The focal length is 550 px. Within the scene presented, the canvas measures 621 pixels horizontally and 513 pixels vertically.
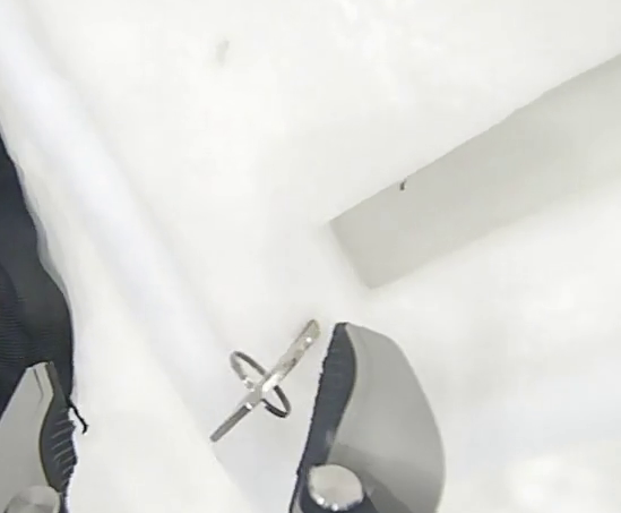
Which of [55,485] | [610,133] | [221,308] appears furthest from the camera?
[221,308]

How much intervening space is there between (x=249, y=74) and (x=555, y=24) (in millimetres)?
66

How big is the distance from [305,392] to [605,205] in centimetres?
10.4

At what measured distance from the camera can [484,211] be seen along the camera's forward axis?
13.5 cm

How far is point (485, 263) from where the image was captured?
0.453ft

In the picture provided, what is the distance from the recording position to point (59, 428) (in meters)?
0.099

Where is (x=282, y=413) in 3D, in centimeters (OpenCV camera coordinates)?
(-1.1, 5.7, 19.3)

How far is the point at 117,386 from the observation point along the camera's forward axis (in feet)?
0.691

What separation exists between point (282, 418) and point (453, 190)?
0.335 ft

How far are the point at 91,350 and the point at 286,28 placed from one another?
0.469 ft

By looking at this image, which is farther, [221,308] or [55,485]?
[221,308]

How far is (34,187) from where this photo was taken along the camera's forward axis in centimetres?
20.0

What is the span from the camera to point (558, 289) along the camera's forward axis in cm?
13.4

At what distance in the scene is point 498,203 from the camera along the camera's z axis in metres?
0.134

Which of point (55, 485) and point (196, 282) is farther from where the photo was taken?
point (196, 282)

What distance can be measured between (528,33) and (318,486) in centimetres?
10.0

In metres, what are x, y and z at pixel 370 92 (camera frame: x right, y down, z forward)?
(0.012, -0.036, 0.135)

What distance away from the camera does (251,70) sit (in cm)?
14.3

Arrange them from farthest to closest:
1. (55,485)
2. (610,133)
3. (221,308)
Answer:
(221,308) > (610,133) > (55,485)

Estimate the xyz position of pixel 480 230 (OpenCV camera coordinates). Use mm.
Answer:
(38, -5, 137)

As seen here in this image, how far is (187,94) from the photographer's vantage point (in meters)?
0.151
